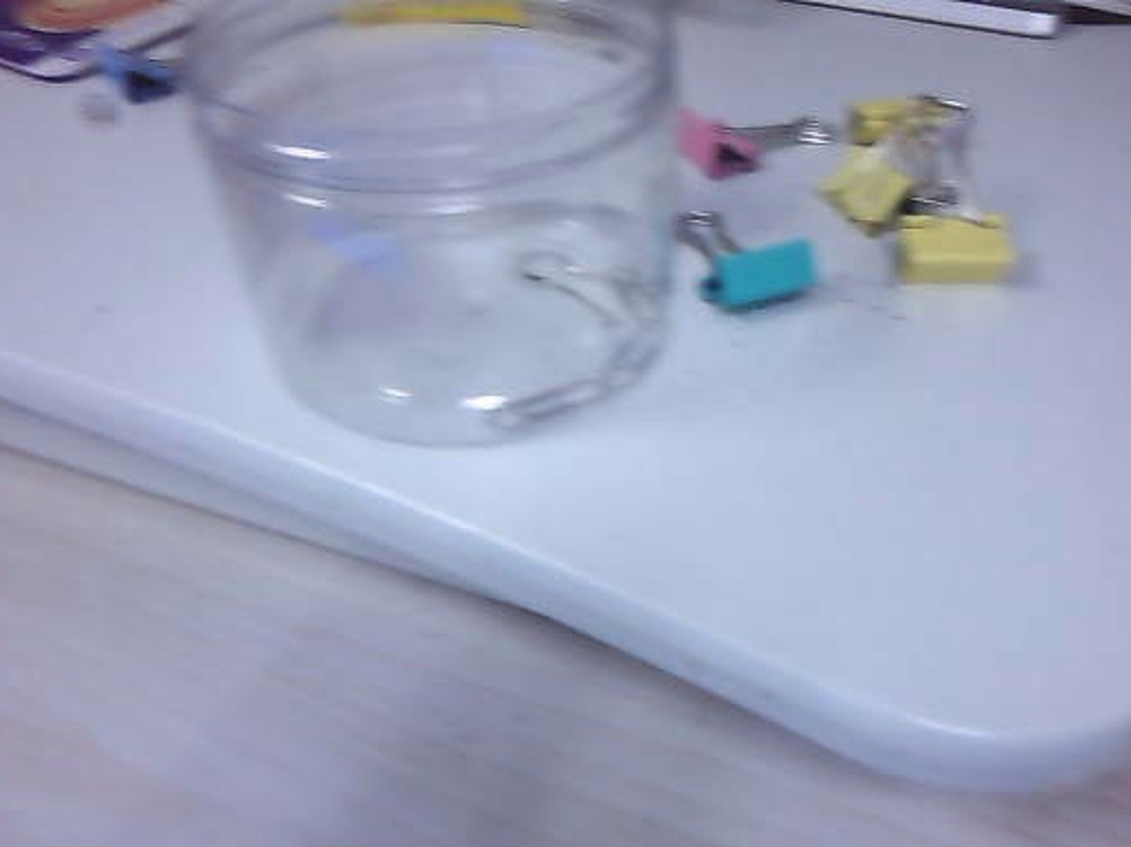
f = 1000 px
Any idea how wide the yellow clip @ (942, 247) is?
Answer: 0.7 in
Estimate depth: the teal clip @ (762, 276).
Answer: 9.5 in
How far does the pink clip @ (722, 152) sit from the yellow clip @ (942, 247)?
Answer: 3.2 in
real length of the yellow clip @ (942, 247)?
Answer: 1.1 in
